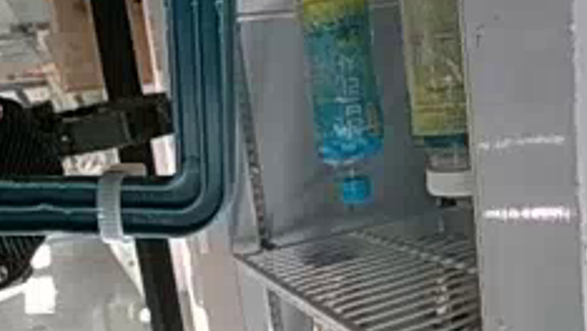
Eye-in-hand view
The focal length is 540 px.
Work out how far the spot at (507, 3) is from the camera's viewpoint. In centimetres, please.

17 cm

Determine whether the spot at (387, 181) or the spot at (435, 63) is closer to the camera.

the spot at (435, 63)

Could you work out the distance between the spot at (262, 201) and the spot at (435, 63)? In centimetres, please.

36 cm

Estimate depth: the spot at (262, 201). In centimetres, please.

67 cm

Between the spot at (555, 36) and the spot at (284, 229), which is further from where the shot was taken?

the spot at (284, 229)

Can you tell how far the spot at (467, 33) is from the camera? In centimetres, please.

19 cm

